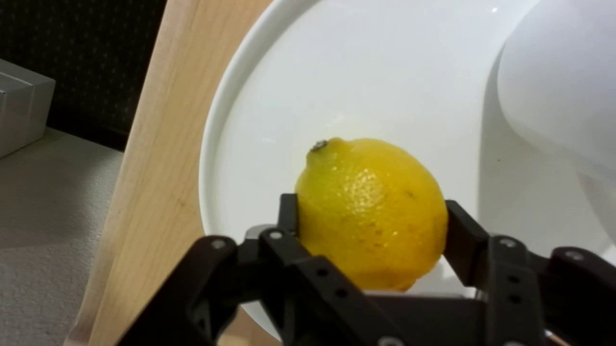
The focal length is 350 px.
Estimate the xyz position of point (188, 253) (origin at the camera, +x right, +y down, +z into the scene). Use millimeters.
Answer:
(-36, 24, 108)

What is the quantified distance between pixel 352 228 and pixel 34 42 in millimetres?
1011

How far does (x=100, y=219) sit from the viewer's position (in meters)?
0.603

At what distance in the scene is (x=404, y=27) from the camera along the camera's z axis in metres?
0.165

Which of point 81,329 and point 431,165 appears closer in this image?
point 431,165

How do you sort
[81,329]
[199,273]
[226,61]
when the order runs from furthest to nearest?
[81,329], [226,61], [199,273]

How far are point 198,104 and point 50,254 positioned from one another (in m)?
0.461

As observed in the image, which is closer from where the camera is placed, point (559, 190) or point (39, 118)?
point (559, 190)

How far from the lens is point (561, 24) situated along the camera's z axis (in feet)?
0.491

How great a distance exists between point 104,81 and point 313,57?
886mm

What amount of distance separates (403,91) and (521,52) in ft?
0.175

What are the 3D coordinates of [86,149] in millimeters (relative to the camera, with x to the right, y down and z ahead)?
(-496, -57, 792)

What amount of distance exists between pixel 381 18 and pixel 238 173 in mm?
102

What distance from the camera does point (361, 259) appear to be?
0.134m

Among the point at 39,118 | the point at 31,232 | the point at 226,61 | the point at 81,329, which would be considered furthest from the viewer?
the point at 39,118

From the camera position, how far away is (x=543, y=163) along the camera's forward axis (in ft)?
0.647

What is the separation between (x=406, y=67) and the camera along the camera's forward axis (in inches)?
6.78

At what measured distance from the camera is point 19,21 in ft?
2.655

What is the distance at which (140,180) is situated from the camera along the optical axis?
19.2cm

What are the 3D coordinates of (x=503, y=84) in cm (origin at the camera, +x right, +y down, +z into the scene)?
(9.2, -4.3, 16.7)

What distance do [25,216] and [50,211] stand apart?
0.036 metres

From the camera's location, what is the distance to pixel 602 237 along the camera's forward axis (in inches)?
8.52

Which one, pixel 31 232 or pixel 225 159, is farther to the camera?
pixel 31 232
